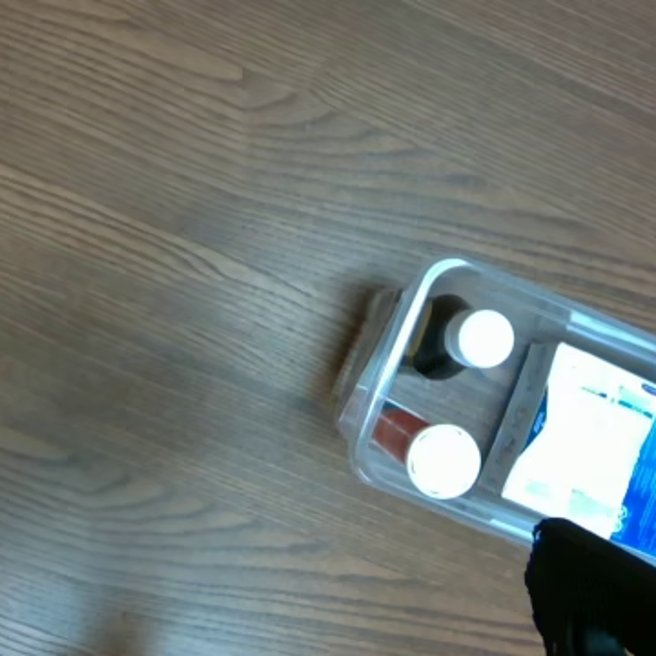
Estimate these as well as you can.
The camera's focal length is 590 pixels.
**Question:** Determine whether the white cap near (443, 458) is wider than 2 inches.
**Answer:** Nope.

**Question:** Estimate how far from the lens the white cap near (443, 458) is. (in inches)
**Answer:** 10.7

